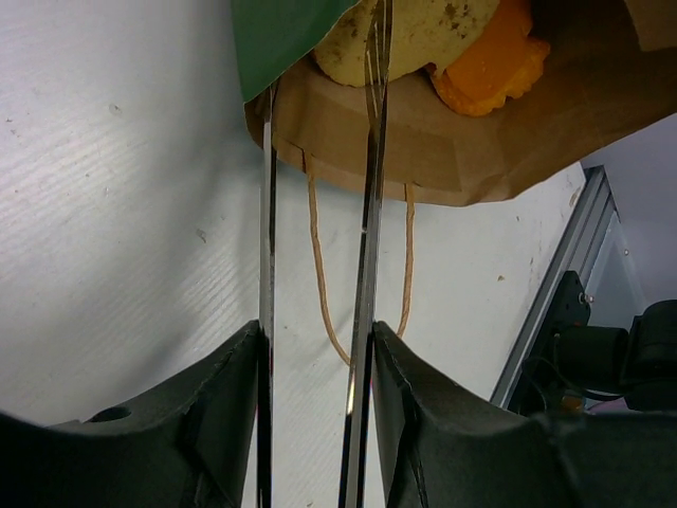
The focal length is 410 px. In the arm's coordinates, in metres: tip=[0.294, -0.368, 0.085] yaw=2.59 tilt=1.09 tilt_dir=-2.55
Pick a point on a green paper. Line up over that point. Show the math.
Green paper: at (276, 32)
Where the gripper would land: (232, 317)
Offset right in the picture ≈ -0.023 m, ignoring height (the point only appears right of the landing spot because of the viewpoint)
Offset up in the picture ≈ 0.101 m
Picture right, in the arm's axes = (cos(yaw), sin(yaw)) = (cos(2.59), sin(2.59)) = (-0.852, 0.524)
Picture up, in the arm's axes = (-sin(yaw), cos(yaw)) = (-0.524, -0.852)
Move = offset right · picture right + offset up · picture up = -0.023 · (-0.852, 0.524) + 0.101 · (-0.524, -0.852) = (-0.033, -0.098) m
Target = tip + move = (0.294, -0.368) + (-0.033, -0.098) = (0.261, -0.466) m
Distance to move = √((-0.033)² + (-0.098)²) = 0.103 m
Lined up to begin with (within 0.02 m)? 0.103 ≥ 0.02, so no
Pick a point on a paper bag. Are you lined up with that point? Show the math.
Paper bag: at (603, 89)
Where the gripper would land: (232, 317)
Offset right in the picture ≈ 0.166 m
Offset up in the picture ≈ 0.128 m
Picture right, in the arm's axes = (cos(yaw), sin(yaw)) = (cos(2.59), sin(2.59)) = (-0.852, 0.524)
Picture up, in the arm's axes = (-sin(yaw), cos(yaw)) = (-0.524, -0.852)
Move = offset right · picture right + offset up · picture up = 0.166 · (-0.852, 0.524) + 0.128 · (-0.524, -0.852) = (-0.209, -0.022) m
Target = tip + move = (0.294, -0.368) + (-0.209, -0.022) = (0.085, -0.390) m
Distance to move = √((-0.209)² + (-0.022)²) = 0.210 m
Lined up (within 0.02 m)? 0.210 ≥ 0.02, so no
